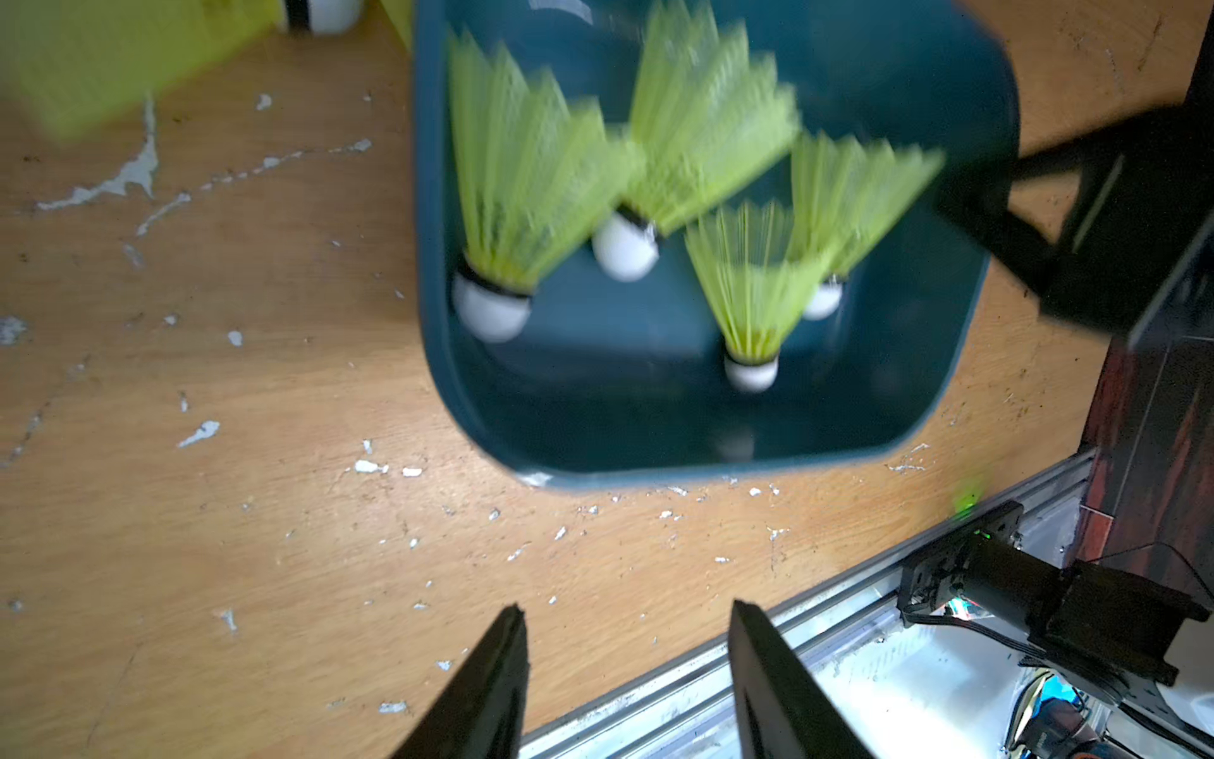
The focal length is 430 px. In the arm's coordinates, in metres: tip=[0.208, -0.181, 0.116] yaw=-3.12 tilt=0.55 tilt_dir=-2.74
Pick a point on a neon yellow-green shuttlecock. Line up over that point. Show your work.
Neon yellow-green shuttlecock: pixel (760, 275)
Where the gripper would land: (494, 441)
Error right in the image ≈ 0.108 m
Error up in the image ≈ 0.066 m
Image right, in the arm's axes = (cos(yaw), sin(yaw)) = (cos(-3.12), sin(-3.12)) = (-1.000, -0.022)
Image up, in the arm's axes = (-sin(yaw), cos(yaw)) = (0.022, -1.000)
Move = error right × image right + error up × image up = 0.108 × (-1.000, -0.022) + 0.066 × (0.022, -1.000) = (-0.107, -0.068) m
Target = tip + move = (0.208, -0.181) + (-0.107, -0.068) = (0.101, -0.249) m
Distance to move = √((-0.107)² + (-0.068)²) = 0.127 m
Already lined up (within 0.02 m)? 0.127 ≥ 0.02, so no
